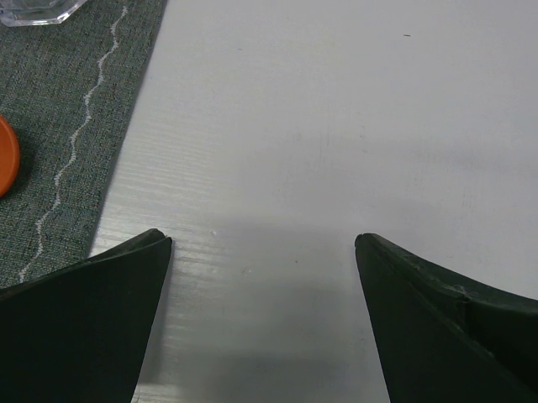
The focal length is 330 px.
Operator: Sideways move to line up with the dark grey placemat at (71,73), please. (Unit: inches) A rough figure will do.
Robot: left by 4
Operator: Sideways move to line up with the orange spoon, please. (Unit: inches) A rough figure will do.
Robot: left by 4
Operator: How far ahead of your fingertips is the orange spoon, counting only the way the gripper faces? (Unit: inches) A rough figure will do. Digits only.
Robot: 1
Operator: Tell me whether the jaws would still fall short of the dark grey placemat once pushed 1.8 in along their axis. True or false?
Robot: True
